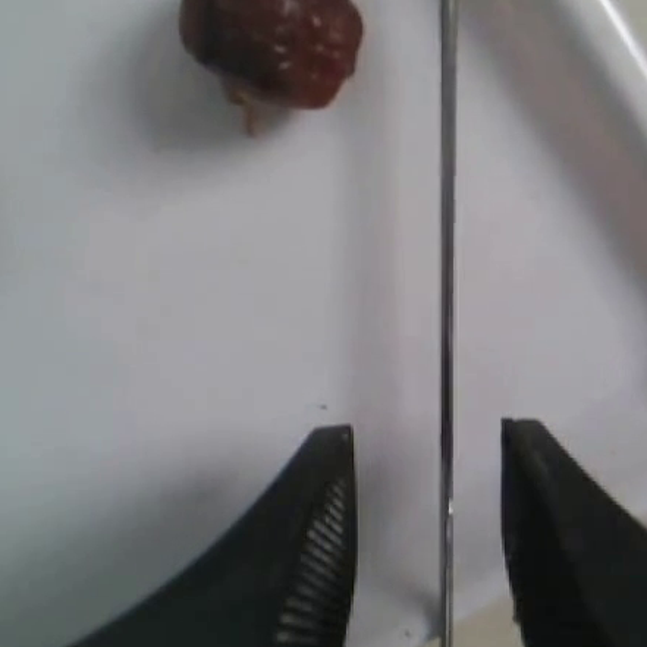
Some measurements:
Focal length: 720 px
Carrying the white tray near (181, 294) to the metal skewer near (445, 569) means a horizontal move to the right in the frame.
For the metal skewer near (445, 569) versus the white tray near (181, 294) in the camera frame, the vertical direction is down.
